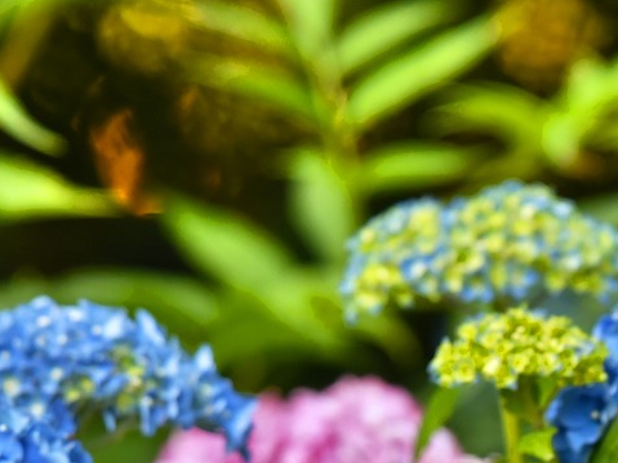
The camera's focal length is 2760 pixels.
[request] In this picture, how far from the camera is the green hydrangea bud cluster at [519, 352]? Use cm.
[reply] 132.6 centimeters.
